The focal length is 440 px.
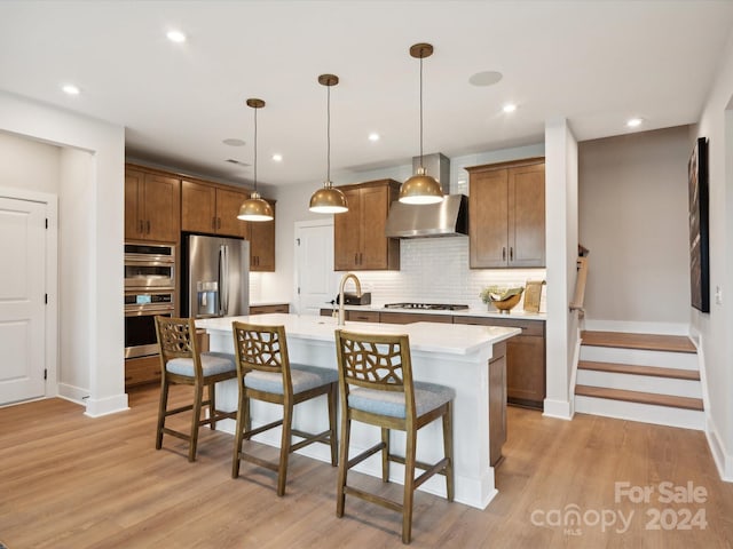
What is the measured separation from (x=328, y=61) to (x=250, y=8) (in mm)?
713

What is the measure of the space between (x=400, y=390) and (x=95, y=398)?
3.35 meters

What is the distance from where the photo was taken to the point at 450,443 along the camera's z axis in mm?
2502

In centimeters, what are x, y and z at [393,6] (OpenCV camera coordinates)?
(15, -146, 240)

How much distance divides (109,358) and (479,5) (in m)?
4.23

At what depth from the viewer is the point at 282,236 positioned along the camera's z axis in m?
7.20

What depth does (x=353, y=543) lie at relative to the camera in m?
2.14

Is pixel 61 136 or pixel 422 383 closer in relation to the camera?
pixel 422 383

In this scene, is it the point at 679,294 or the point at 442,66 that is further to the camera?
the point at 679,294

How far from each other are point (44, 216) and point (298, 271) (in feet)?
10.9

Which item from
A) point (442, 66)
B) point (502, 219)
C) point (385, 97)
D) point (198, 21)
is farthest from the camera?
point (502, 219)

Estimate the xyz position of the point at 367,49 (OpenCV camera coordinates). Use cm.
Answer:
(0, -146, 287)

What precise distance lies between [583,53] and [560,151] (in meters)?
1.31

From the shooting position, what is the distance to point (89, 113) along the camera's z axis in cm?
398

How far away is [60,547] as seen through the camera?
2.12 metres

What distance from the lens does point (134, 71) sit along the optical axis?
3.17 metres

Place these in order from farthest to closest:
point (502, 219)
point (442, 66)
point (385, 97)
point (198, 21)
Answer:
point (502, 219)
point (385, 97)
point (442, 66)
point (198, 21)

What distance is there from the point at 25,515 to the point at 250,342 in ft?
4.83

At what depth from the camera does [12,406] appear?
445 cm

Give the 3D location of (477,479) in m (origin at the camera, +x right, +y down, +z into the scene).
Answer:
(0.63, 1.17, 2.51)

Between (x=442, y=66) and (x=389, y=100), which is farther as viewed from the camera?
(x=389, y=100)

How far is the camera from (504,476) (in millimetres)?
2850

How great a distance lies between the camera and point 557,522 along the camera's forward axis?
2328 millimetres
